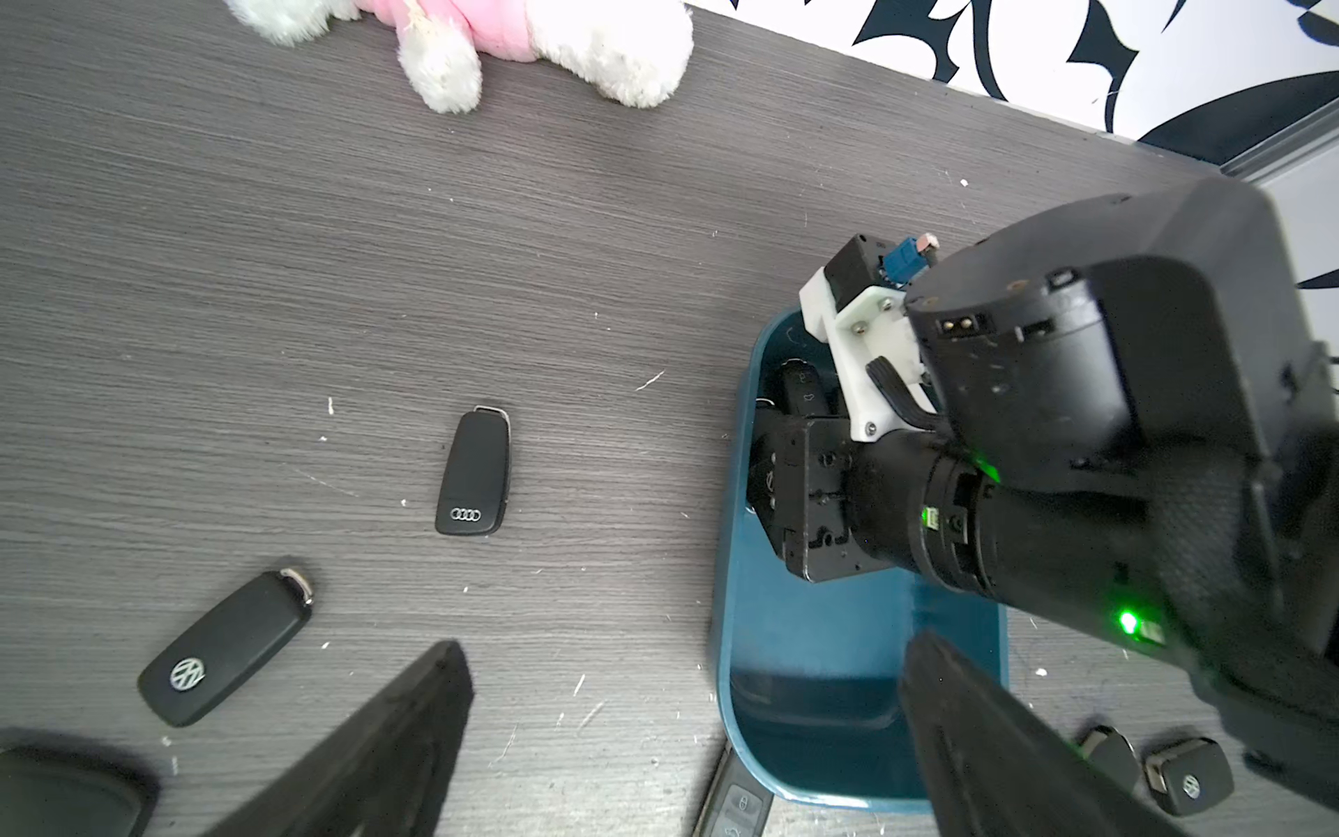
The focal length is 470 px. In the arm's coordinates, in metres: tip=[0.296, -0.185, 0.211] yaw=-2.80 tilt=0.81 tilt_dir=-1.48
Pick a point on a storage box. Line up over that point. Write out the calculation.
Storage box: pixel (796, 688)
Going straight down, the gripper lands at: (595, 602)
Error right in the picture ≈ 0.124 m
Error up in the picture ≈ -0.047 m
Picture right, in the arm's axes = (cos(yaw), sin(yaw)) = (cos(-2.80), sin(-2.80)) = (-0.942, -0.335)
Picture up, in the arm's axes = (-sin(yaw), cos(yaw)) = (0.335, -0.942)
Move = error right · picture right + error up · picture up = 0.124 · (-0.942, -0.335) + (-0.047) · (0.335, -0.942) = (-0.133, 0.003) m
New position = tip + move = (0.296, -0.185) + (-0.133, 0.003) = (0.163, -0.182) m
Length of the move = √((-0.133)² + 0.003²) = 0.133 m
Lined up before the move (within 0.02 m)? 0.133 ≥ 0.02, so no
